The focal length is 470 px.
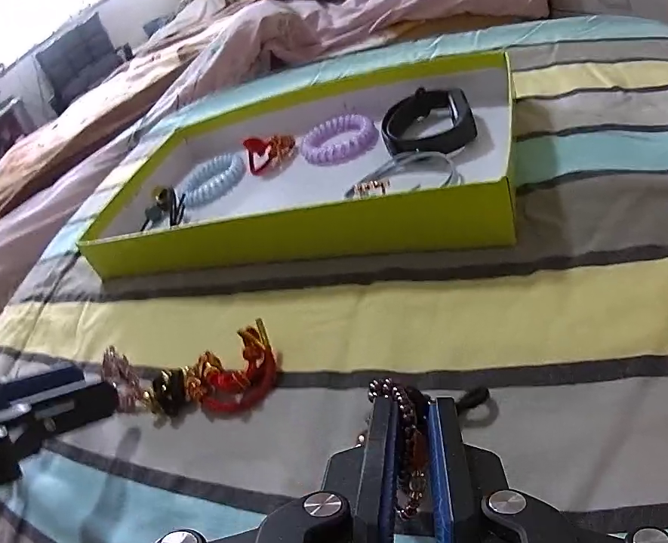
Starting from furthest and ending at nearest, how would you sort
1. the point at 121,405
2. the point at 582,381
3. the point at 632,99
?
the point at 632,99, the point at 121,405, the point at 582,381

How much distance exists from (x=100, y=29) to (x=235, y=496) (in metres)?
2.953

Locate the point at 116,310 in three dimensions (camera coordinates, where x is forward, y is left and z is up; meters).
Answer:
(0.270, 0.138, -0.023)

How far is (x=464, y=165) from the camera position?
9.32 inches

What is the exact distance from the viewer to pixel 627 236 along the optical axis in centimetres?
16.3

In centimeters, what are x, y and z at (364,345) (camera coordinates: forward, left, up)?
(17.9, -1.2, -2.9)

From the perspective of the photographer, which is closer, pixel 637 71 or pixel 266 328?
pixel 266 328

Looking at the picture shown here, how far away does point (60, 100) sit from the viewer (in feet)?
7.392

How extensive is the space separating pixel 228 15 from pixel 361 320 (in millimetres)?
2143

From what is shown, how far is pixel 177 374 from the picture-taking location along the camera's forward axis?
0.638 ft

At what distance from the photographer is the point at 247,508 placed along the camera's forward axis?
0.478ft

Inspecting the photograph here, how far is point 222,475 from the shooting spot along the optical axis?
16.0 centimetres

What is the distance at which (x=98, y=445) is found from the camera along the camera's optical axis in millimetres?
197

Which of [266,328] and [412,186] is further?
[412,186]

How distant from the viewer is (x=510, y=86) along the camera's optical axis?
0.726 ft

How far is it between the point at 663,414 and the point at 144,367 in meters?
0.229

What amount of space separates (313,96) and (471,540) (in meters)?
0.319

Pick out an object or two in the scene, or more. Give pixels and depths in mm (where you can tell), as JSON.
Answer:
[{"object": "dark beaded bracelet", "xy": [409, 447]}, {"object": "lime-green tray", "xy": [307, 243], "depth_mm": 218}]
